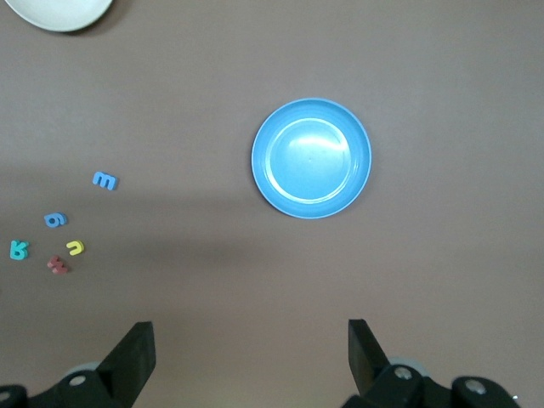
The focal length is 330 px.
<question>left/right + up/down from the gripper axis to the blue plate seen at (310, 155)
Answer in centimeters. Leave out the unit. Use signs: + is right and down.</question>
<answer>[+7.7, -9.8]</answer>
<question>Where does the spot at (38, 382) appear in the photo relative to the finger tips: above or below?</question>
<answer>below</answer>
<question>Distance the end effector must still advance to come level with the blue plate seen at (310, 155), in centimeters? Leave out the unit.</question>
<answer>40.7</answer>
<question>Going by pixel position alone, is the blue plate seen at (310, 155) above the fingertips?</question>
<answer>yes</answer>
